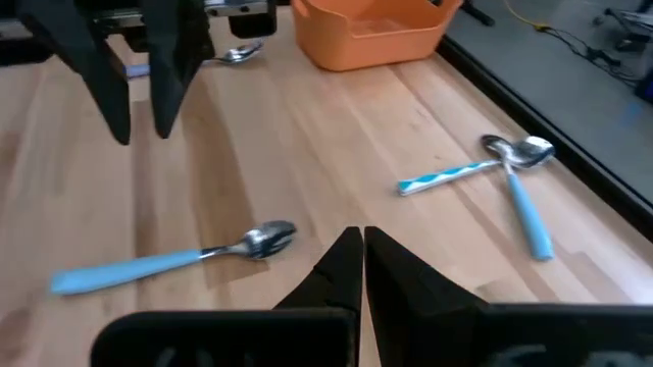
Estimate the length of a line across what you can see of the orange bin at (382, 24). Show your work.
Physical size ≈ 19.3 cm
Edges: (296, 35), (442, 35)
Size in the image = 442 - 296 = 146 px
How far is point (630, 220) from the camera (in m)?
0.30
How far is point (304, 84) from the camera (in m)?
0.40
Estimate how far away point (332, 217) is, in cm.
27.1
